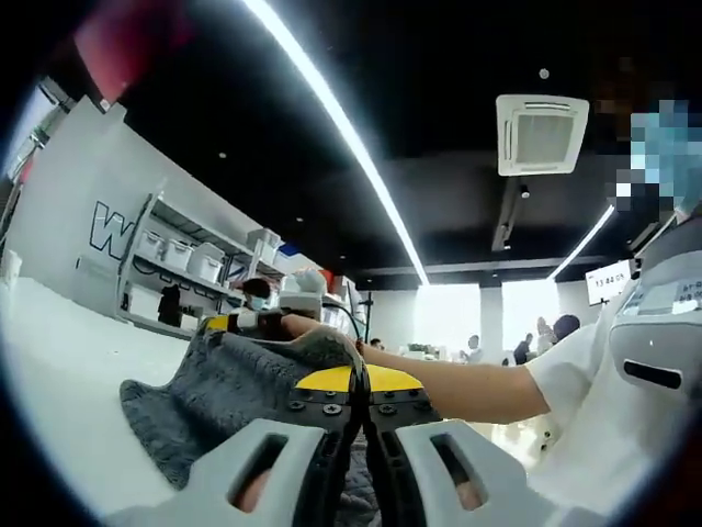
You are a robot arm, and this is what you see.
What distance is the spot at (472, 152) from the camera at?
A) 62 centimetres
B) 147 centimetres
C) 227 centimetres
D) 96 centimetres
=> C)
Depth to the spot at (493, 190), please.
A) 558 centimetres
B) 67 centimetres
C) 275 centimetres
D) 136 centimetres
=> C)
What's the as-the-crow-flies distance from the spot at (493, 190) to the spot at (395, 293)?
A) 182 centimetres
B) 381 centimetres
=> B)
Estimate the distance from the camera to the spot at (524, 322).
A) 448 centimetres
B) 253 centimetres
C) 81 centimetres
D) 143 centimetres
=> A)
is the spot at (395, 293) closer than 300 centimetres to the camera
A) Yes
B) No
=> B)
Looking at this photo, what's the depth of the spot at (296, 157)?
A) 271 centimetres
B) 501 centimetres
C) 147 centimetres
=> A)
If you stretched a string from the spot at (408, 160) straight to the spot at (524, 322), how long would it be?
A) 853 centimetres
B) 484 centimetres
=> B)
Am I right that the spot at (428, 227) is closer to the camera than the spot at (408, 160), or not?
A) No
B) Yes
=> A)
